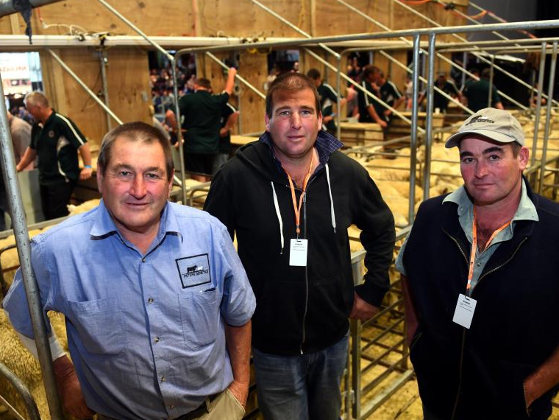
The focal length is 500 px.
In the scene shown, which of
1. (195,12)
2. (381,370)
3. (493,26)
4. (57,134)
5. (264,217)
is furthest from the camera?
(195,12)

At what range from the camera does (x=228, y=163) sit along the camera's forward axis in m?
2.17

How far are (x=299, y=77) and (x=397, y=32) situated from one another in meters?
0.98

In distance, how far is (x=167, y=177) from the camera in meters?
1.56

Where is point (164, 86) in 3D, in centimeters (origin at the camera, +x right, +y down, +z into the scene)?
(-204, -218, 873)

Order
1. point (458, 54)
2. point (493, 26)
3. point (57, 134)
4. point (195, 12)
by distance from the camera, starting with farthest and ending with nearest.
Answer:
point (458, 54), point (195, 12), point (57, 134), point (493, 26)

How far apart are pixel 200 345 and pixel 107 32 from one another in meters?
6.48

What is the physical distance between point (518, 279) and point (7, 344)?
2.49 metres

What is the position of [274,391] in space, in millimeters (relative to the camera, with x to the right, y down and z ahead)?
(-22, 801, 2199)

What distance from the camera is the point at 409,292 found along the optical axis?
2116 mm

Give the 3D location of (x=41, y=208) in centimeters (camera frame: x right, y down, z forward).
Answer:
(-294, -2, 603)

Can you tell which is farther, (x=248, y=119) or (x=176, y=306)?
(x=248, y=119)

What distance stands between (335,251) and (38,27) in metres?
5.83

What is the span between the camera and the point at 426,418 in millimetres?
2056

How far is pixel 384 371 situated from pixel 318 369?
73.8 inches

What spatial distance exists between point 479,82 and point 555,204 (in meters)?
7.46

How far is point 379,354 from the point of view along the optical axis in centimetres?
422

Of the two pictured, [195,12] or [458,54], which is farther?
[458,54]

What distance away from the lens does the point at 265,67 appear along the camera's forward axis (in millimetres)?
9339

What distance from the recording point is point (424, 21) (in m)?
13.4

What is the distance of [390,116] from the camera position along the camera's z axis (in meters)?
8.81

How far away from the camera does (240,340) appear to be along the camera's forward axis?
1.83m

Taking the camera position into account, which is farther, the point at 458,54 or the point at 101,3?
the point at 458,54
